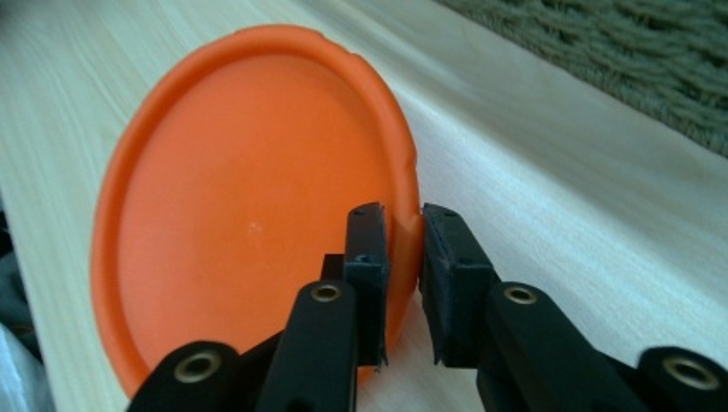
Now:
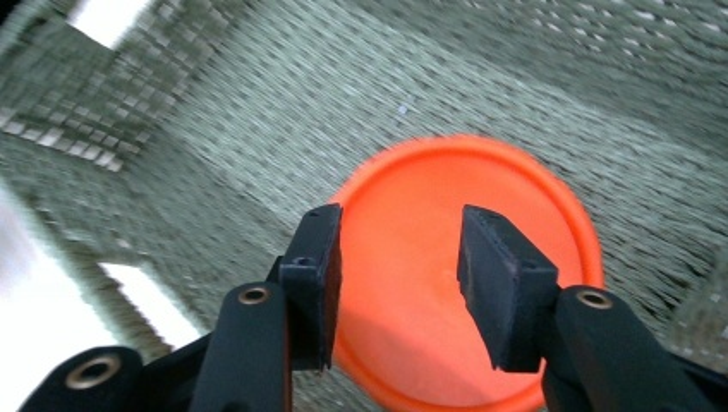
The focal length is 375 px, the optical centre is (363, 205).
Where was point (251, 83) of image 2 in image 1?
out of view
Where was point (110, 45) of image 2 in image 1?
out of view
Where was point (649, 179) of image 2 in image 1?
out of view
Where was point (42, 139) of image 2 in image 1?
out of view
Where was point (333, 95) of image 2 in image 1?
out of view
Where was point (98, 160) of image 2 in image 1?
out of view
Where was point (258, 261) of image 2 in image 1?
out of view
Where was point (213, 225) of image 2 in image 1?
out of view
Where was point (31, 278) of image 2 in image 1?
out of view
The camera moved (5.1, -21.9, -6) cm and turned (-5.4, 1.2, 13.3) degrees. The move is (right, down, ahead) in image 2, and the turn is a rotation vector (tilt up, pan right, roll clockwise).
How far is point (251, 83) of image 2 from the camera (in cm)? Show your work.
Match in image 1: out of view, so can't triangulate
Estimated depth ≈ 30.5 cm
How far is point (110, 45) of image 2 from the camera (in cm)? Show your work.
Match in image 1: out of view, so can't triangulate
Estimated depth ≈ 26.2 cm
